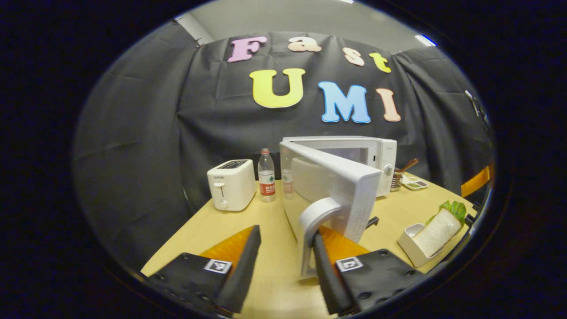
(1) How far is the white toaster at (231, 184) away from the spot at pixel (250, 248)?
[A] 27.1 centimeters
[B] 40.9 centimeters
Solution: [B] 40.9 centimeters
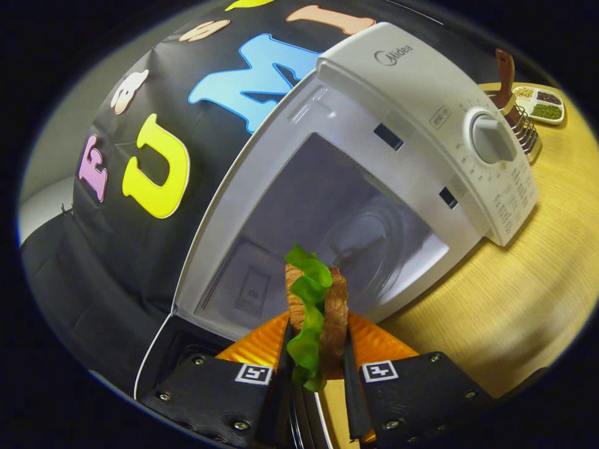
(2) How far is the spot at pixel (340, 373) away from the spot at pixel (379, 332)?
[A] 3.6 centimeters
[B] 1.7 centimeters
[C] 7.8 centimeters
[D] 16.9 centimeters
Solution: [A] 3.6 centimeters
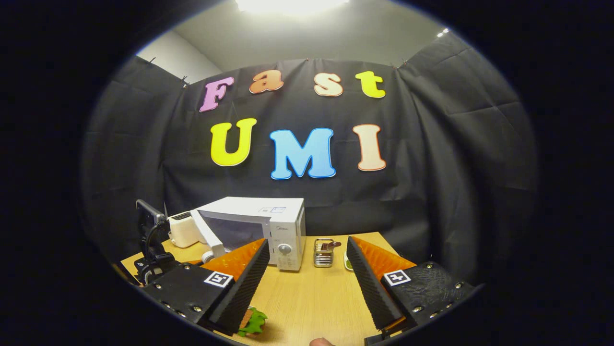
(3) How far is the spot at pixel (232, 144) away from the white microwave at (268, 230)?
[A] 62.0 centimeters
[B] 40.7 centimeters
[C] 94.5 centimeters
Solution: [A] 62.0 centimeters
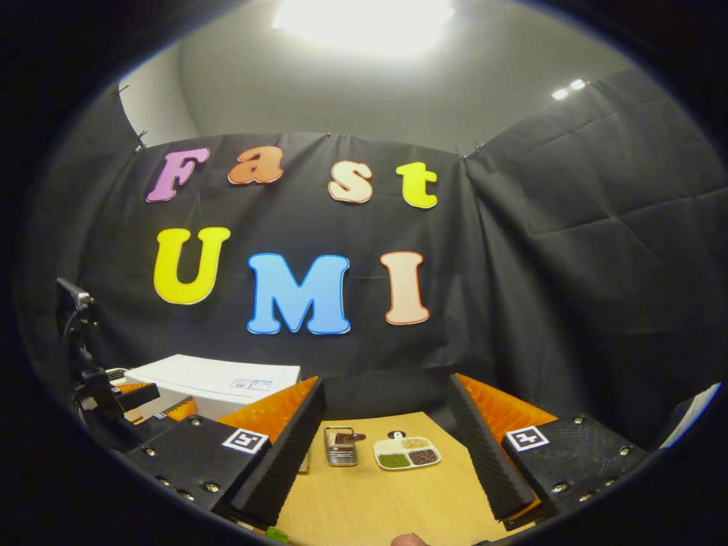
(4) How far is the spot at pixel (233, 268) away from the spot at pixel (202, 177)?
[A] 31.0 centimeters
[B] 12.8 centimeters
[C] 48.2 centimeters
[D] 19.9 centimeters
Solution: [C] 48.2 centimeters
